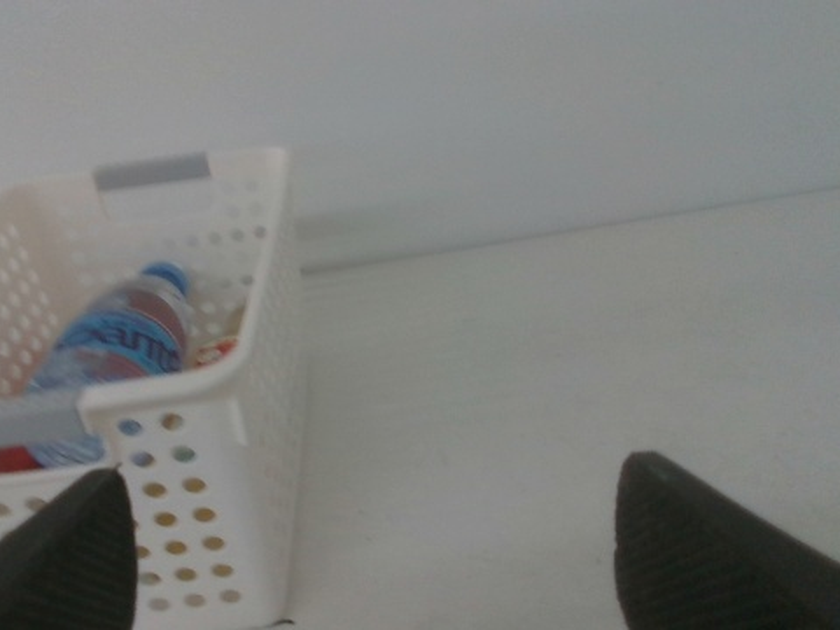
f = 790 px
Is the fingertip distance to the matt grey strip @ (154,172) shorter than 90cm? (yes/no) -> Yes
